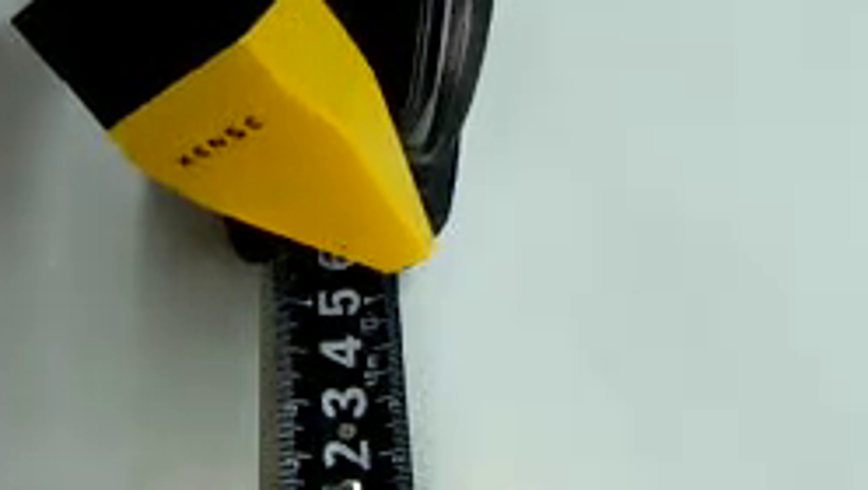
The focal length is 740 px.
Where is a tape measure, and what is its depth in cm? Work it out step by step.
Pixel: (334, 309)
Edge pixels: (274, 414), (407, 408)
Size in pixels = √((407 - 274)² + (414 - 408)²) = 133 px
Actual size ≈ 2.3 cm
Distance from the camera = focal length × actual size / size in pixels = 740 × 2.3 / 133 = 12.8 cm
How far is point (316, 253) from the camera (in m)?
0.138
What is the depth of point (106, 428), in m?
0.129
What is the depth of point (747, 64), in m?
0.196
